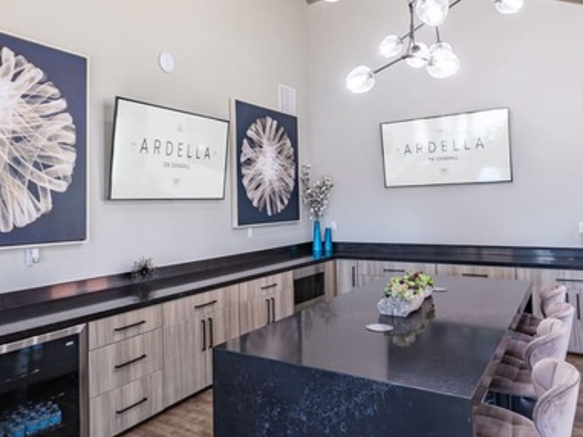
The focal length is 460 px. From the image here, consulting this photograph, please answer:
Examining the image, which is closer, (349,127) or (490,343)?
(490,343)

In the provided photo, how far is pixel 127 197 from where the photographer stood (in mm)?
3527

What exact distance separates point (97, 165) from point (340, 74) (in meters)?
3.47

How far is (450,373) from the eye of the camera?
5.16ft

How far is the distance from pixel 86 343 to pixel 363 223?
12.1ft

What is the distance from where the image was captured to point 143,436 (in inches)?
119

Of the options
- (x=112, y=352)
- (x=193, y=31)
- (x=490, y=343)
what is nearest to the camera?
(x=490, y=343)

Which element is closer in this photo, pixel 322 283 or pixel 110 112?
pixel 110 112

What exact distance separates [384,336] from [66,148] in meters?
2.45

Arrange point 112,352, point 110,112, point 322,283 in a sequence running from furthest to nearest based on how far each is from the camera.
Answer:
point 322,283, point 110,112, point 112,352

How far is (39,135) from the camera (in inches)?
116

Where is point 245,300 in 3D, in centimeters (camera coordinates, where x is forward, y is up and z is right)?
(395, -69, -39)

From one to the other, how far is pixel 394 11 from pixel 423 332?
4.46 metres

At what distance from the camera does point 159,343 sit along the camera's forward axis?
3208 mm

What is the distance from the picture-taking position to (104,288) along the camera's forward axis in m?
3.38

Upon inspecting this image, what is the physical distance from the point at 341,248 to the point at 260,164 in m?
1.61

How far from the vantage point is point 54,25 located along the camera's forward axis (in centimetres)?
308

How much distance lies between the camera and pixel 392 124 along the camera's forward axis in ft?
17.7

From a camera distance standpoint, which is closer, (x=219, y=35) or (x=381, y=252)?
(x=219, y=35)

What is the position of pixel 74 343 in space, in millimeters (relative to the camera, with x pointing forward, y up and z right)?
(2667, -710, -1245)

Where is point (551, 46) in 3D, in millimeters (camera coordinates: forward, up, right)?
(4544, 1752, 2641)

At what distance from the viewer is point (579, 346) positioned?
4245 mm

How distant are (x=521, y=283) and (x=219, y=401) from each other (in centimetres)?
235
